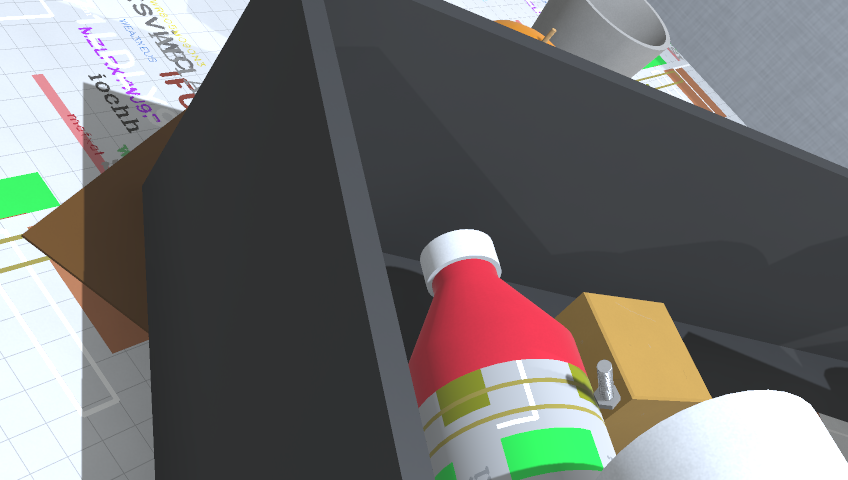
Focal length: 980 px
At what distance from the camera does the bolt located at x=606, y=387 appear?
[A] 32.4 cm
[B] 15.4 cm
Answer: [A]
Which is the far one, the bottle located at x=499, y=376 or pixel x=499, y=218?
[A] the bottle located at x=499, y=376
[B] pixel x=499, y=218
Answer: [B]
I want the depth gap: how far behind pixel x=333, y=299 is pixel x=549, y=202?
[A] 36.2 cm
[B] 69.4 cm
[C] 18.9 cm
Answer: [C]
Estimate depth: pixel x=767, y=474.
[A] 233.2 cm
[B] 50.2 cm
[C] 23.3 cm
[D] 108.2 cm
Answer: [C]
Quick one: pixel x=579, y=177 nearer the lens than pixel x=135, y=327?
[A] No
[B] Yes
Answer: [A]
